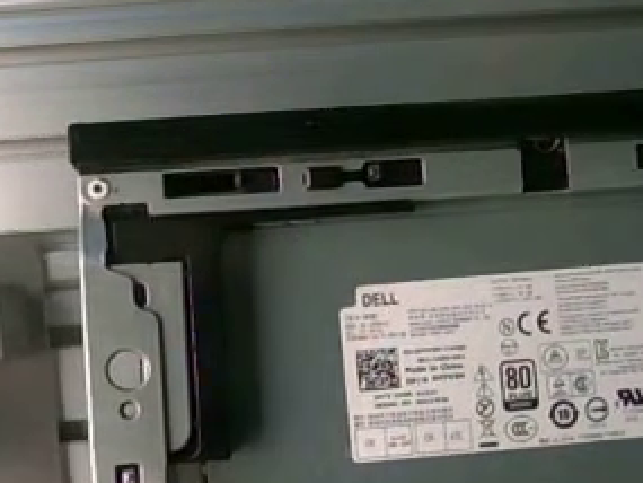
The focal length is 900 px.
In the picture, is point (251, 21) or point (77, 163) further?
point (251, 21)

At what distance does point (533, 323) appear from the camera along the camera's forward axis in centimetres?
22.3

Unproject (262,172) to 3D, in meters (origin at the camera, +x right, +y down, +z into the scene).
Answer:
(-0.014, -0.016, 0.208)

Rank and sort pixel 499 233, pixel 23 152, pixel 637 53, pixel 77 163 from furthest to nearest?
pixel 637 53
pixel 23 152
pixel 499 233
pixel 77 163

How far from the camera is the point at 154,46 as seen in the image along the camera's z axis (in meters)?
0.38

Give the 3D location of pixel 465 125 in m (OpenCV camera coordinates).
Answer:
(0.033, -0.027, 0.213)

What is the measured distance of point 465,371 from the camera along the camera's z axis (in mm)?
220

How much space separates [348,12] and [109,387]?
0.790 ft

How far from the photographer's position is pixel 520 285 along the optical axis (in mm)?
223

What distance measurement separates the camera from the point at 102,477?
19.4cm

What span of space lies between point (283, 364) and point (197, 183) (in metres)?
0.05

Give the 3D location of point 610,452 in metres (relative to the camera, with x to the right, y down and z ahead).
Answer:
(0.070, 0.051, 0.223)

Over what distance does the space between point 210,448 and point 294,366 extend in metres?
0.03

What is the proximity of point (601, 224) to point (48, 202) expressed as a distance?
231mm

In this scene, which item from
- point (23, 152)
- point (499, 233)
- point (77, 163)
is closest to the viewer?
point (77, 163)

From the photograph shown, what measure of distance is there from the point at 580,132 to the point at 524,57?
0.19 meters

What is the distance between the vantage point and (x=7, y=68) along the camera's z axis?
37.0cm

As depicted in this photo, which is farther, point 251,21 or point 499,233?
point 251,21

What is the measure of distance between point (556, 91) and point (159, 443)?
0.27m

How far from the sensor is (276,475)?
8.36 inches

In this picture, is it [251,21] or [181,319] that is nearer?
[181,319]

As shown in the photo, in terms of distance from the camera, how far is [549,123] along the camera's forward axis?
0.21 meters

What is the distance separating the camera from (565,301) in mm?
224
